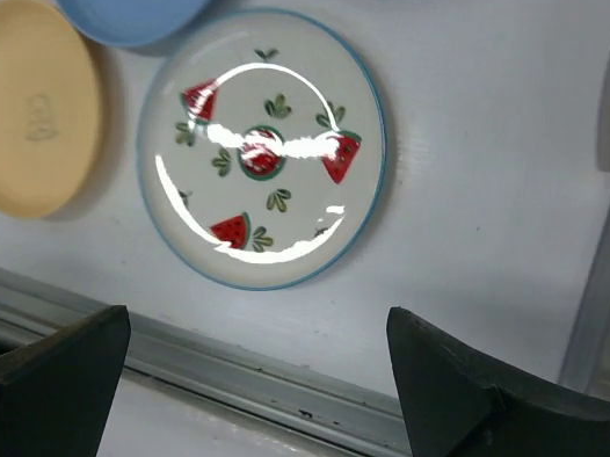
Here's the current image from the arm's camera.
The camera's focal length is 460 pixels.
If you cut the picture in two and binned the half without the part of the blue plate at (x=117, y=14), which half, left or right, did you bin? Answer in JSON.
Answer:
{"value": "right"}
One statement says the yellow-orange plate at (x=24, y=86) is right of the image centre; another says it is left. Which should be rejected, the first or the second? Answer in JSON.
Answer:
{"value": "the first"}
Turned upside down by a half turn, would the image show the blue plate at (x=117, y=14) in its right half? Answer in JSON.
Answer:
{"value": "yes"}
